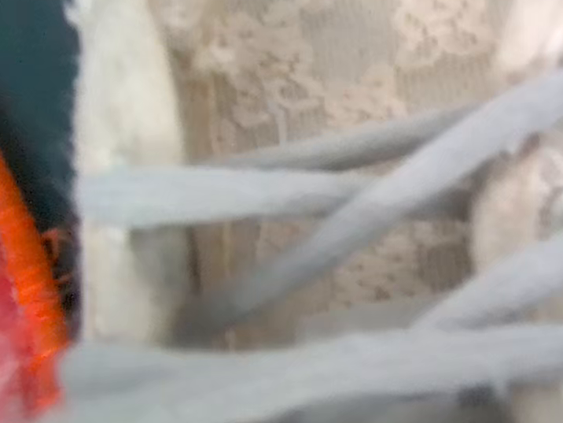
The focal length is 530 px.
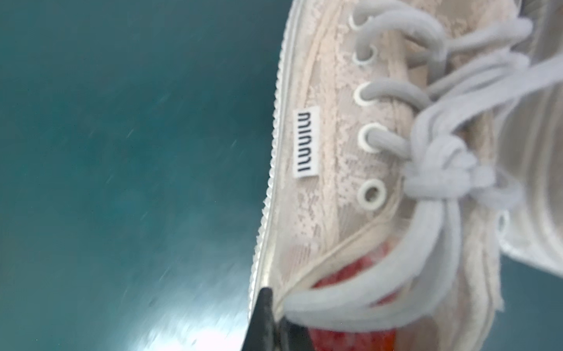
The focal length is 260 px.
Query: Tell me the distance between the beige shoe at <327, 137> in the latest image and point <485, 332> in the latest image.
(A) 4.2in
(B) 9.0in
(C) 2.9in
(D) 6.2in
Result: (C) 2.9in
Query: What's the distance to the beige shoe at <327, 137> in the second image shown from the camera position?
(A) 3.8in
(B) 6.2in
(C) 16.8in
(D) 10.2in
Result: (A) 3.8in
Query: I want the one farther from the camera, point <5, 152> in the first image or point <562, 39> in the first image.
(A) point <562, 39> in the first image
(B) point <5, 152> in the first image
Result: (B) point <5, 152> in the first image
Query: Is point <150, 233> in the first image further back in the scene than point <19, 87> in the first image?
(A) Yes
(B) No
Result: (B) No
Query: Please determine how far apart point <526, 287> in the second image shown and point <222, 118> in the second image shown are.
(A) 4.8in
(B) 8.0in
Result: (B) 8.0in
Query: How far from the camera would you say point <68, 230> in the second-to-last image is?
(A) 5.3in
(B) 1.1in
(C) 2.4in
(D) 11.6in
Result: (A) 5.3in
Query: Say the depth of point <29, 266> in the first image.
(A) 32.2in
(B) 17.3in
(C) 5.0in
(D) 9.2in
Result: (C) 5.0in
